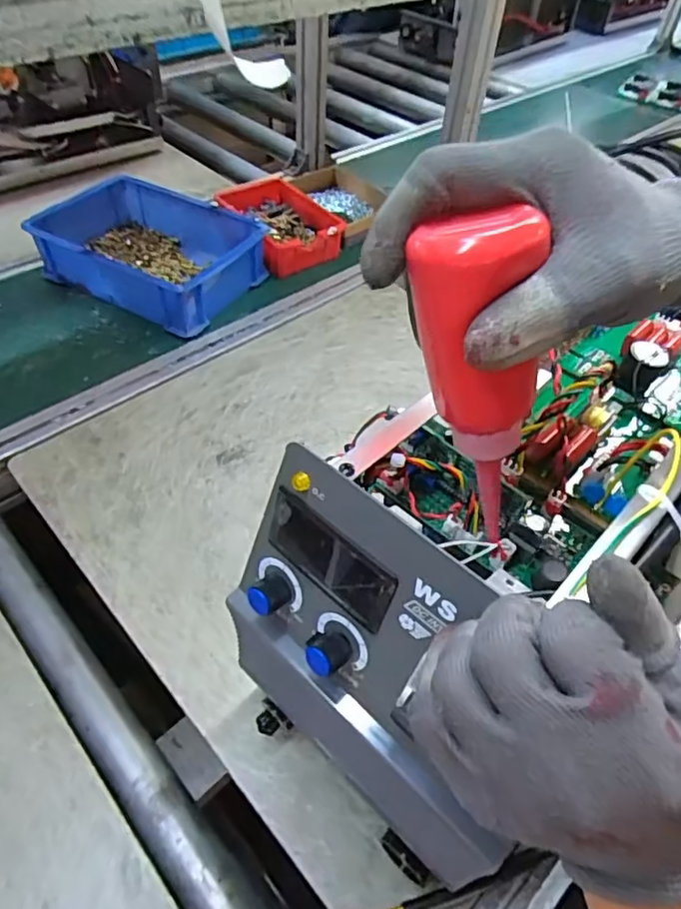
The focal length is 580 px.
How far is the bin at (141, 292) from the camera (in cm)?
86.0
